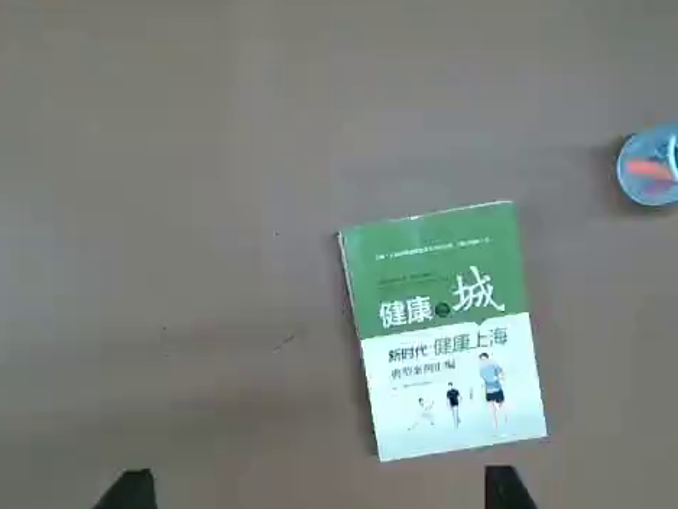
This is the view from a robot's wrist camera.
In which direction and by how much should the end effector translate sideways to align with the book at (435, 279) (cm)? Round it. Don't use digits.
Right nine centimetres.
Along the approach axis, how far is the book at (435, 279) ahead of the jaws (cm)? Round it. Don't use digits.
Forty-one centimetres.
